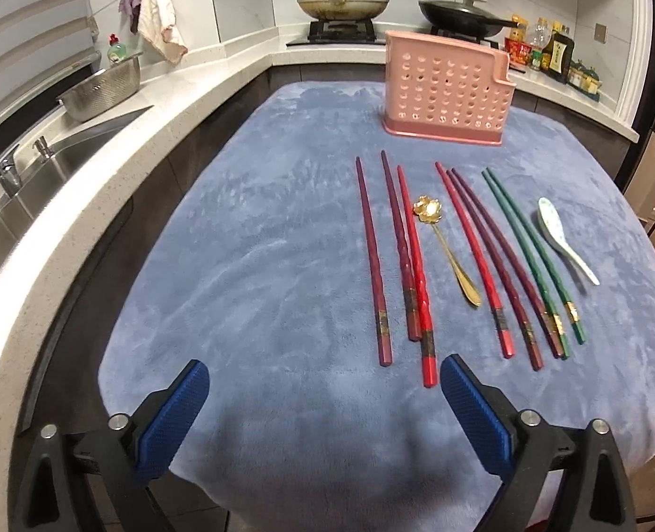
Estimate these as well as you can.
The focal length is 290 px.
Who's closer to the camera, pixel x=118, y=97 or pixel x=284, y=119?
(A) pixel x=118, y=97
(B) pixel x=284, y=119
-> B
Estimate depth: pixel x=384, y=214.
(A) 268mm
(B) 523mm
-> A
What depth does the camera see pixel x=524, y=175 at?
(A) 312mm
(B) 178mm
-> A
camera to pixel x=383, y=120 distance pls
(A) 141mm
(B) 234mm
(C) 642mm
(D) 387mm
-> D
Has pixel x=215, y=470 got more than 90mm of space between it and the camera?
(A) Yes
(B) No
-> A
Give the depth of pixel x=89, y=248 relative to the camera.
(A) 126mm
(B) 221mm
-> B
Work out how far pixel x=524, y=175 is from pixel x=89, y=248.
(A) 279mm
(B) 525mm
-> B
